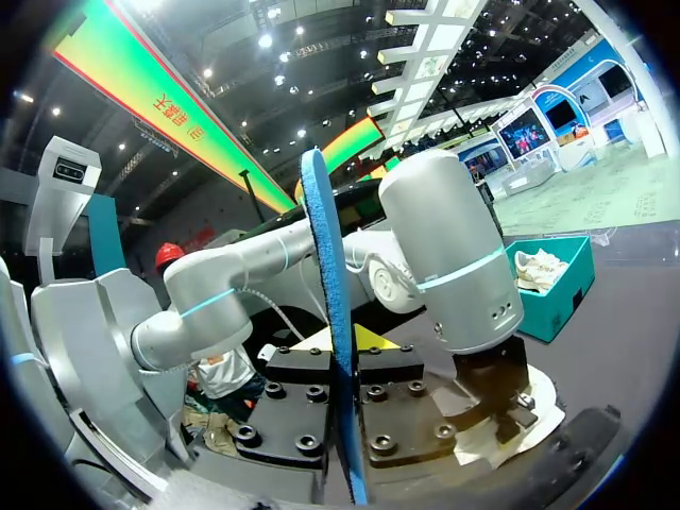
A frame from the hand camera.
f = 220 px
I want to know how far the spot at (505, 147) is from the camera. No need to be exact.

5.7 m

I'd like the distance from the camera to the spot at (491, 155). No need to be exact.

6.2 m

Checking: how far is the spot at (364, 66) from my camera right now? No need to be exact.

4.9 m

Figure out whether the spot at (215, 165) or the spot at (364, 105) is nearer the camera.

the spot at (215, 165)

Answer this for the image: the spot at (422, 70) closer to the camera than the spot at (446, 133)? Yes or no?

yes

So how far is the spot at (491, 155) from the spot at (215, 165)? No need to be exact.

8.9 m

